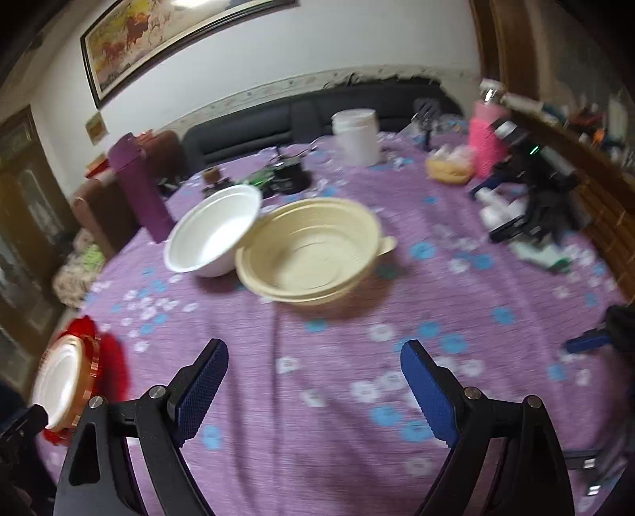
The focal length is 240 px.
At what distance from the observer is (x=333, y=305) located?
0.24m

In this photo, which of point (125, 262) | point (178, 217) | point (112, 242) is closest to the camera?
point (125, 262)

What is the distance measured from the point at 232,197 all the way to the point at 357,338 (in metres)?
0.26

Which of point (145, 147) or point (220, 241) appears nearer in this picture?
point (220, 241)

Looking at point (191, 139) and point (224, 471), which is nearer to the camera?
point (224, 471)

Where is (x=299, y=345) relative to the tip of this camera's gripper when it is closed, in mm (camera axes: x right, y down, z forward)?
(-14, 29, 85)

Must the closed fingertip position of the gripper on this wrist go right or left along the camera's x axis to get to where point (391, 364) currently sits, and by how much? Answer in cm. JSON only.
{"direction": "right", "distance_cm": 6.3}

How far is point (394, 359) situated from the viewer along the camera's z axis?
0.19 metres

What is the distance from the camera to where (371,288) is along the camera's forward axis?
9.56 inches

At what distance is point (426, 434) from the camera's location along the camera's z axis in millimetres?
137

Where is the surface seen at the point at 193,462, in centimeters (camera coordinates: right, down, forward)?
(-10.4, 16.2, 14.4)

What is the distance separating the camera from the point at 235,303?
26.5cm

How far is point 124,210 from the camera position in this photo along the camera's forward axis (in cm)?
108.9

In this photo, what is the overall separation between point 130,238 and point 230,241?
4.238 ft

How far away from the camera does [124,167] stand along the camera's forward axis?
0.988 feet

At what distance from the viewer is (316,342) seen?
21.4 cm

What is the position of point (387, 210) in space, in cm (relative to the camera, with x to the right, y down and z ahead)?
(10.5, -9.0, 32.5)

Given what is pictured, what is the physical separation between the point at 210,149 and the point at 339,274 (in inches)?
61.84

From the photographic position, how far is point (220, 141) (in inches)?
53.07

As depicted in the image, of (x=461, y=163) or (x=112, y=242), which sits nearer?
(x=461, y=163)

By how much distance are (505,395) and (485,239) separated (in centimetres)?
19.4

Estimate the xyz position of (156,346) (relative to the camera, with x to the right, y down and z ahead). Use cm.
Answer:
(-18.8, 8.7, 23.9)

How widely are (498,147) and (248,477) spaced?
0.54m

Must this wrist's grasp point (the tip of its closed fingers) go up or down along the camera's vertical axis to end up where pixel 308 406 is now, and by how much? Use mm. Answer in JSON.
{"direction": "down", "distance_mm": 68}

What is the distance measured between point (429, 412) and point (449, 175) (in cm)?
39.1

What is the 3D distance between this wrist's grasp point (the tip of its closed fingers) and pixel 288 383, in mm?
85

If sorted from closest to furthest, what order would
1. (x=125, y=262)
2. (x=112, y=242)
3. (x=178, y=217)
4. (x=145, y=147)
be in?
(x=125, y=262) → (x=178, y=217) → (x=112, y=242) → (x=145, y=147)
